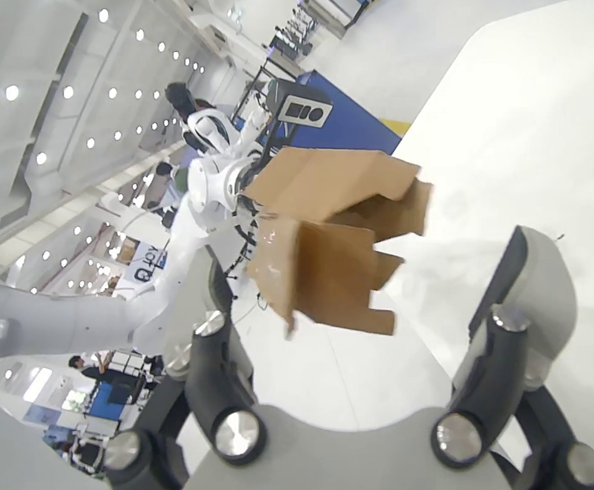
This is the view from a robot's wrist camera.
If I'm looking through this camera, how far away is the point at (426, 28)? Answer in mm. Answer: 2582 millimetres
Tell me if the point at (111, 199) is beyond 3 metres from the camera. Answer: yes
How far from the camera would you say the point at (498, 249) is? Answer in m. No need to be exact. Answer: 0.36 metres
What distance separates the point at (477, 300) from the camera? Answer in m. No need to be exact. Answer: 0.36 metres
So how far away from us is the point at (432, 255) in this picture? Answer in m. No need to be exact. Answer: 0.46 metres
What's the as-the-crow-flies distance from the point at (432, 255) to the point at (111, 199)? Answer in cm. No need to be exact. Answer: 685 centimetres
